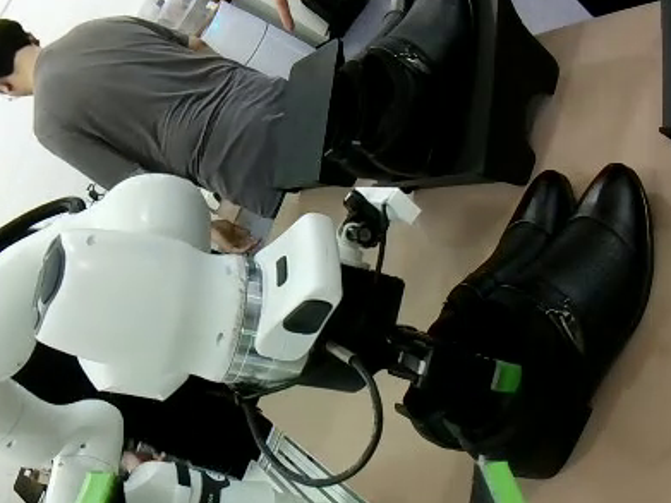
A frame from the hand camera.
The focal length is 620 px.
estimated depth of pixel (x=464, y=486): 0.530 metres
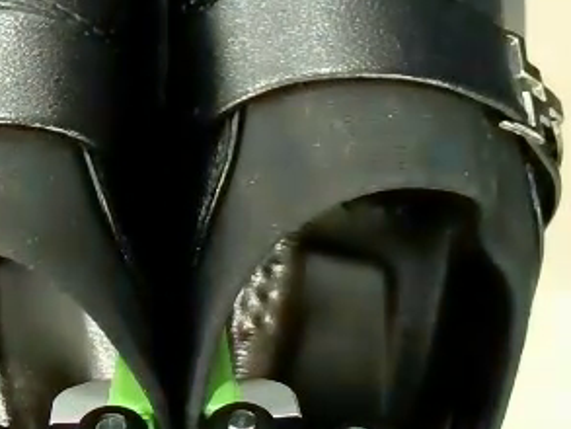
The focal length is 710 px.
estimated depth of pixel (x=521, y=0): 0.221 metres
